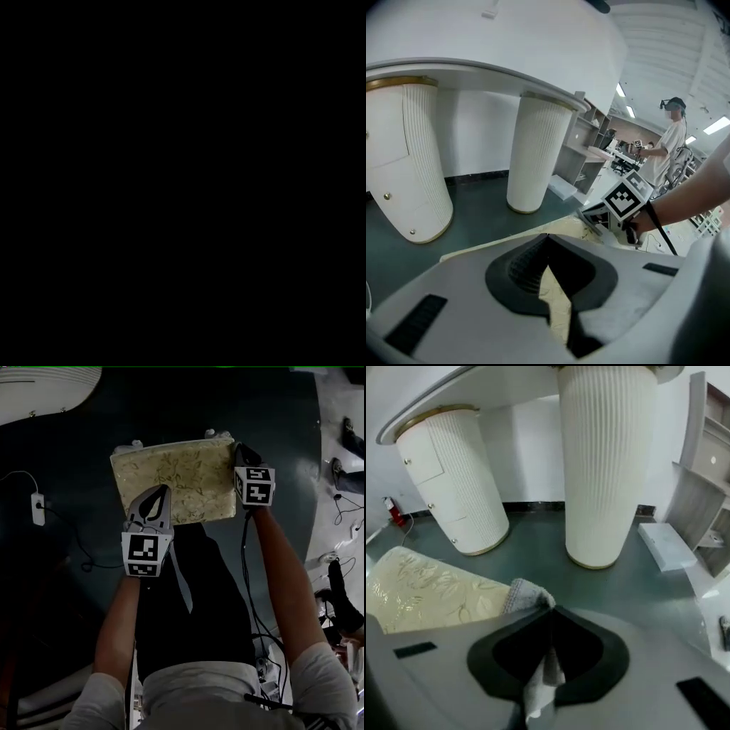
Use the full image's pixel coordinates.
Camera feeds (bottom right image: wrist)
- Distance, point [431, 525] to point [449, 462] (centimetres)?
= 112.1
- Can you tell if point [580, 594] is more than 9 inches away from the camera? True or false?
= True.
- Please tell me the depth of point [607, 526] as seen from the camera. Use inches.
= 16.7
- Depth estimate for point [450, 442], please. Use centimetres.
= 34.6
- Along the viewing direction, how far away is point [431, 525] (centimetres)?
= 111.1
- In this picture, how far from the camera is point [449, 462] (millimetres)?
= 388
